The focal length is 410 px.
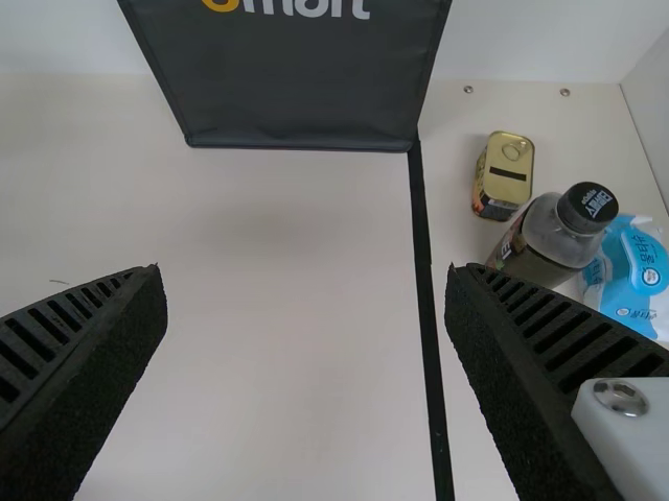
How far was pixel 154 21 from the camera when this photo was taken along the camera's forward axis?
375 millimetres

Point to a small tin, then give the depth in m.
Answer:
(504, 172), 0.471 m

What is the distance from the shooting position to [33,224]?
48.5 cm

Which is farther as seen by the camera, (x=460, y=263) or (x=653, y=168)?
(x=653, y=168)

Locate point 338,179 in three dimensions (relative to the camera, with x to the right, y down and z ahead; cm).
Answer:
(0.3, -8.9, 51.8)

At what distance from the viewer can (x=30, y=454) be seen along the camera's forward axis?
0.203 ft

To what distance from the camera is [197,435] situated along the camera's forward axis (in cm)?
39.5

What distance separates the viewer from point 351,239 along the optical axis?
1.586ft

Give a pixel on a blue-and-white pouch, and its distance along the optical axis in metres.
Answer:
[637, 273], 0.402 metres

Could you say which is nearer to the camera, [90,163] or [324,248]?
[324,248]

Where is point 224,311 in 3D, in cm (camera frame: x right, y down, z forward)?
(-12.1, 6.7, 44.6)

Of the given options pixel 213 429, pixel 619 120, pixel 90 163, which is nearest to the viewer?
pixel 213 429

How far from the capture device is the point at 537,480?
66 mm

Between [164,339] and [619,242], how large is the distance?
0.486 m

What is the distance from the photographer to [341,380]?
0.418 meters

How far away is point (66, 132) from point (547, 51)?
2.146 ft

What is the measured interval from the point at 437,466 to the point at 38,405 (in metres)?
0.397

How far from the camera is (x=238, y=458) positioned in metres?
0.387

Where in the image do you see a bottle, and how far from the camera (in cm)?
[554,238], 34.0 cm

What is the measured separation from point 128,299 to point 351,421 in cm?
35.2
